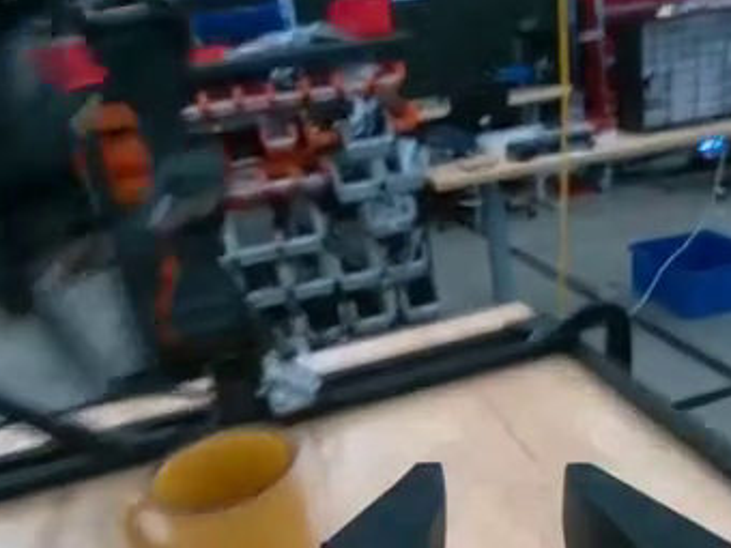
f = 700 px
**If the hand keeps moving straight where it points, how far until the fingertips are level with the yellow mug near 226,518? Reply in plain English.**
Around 0.298 m to go.

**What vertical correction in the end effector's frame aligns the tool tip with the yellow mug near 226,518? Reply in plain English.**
Go 0.193 m down.

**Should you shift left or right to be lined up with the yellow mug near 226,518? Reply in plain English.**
I'd say left.

